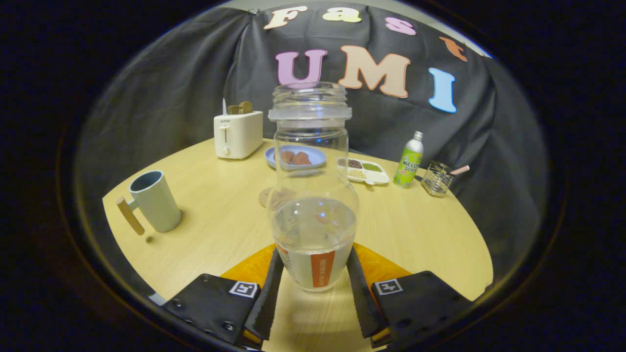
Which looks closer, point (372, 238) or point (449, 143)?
point (372, 238)

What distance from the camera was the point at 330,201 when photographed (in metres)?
0.09

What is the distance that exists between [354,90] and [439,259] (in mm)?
811

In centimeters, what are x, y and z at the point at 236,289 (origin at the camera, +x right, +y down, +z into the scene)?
(-4.3, 6.7, 5.9)

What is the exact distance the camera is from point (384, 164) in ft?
2.01

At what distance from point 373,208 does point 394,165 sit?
369 millimetres

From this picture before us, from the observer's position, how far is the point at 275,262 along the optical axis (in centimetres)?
10.8

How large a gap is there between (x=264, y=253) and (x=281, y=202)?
6.9 cm

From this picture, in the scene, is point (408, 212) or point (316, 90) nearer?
point (316, 90)

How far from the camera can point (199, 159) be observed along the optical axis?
481 mm

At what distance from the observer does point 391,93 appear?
1.914 feet

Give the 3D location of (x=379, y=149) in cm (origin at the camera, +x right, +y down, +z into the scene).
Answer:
(33.1, -19.7, 77.3)

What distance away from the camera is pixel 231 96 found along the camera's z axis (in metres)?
0.81

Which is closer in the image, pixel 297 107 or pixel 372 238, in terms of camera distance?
pixel 297 107

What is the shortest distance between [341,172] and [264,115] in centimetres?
93.6

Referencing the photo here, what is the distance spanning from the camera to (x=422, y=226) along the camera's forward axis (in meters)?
0.29

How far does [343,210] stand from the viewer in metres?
0.09

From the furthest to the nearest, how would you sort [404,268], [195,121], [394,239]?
[195,121]
[394,239]
[404,268]

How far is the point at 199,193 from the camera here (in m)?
0.31

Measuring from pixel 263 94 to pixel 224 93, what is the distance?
305mm

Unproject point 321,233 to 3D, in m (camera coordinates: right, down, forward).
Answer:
(0.003, 0.033, 0.086)

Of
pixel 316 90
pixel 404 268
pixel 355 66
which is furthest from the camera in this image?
pixel 355 66

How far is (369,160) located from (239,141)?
1.642 ft
